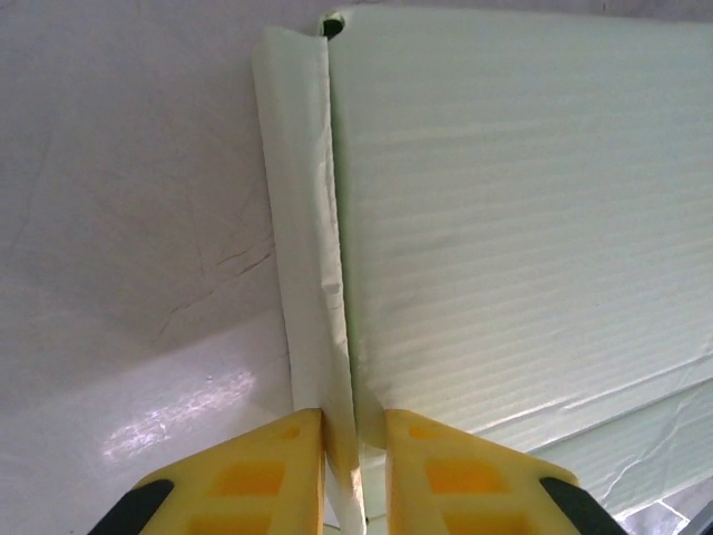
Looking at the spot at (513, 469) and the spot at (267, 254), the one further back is the spot at (267, 254).
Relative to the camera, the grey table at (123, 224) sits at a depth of 9 centimetres.
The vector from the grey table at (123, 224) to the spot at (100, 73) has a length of 3 centimetres.
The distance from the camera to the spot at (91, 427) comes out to 10 centimetres.
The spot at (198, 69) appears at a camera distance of 9 centimetres.
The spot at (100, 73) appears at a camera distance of 8 centimetres.
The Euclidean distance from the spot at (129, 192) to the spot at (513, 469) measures 9 centimetres.
